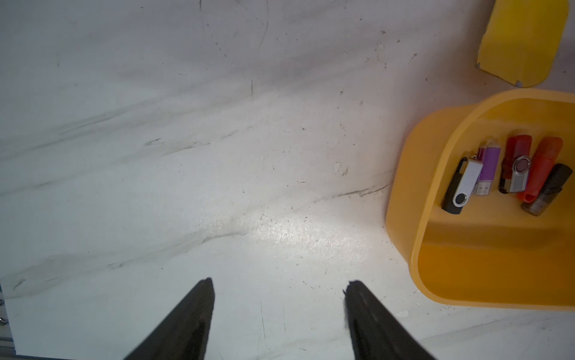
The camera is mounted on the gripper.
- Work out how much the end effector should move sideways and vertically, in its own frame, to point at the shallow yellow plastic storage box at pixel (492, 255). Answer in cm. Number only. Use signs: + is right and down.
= [+24.3, +9.4]
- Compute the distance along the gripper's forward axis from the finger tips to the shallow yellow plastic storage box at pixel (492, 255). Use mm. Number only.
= 108
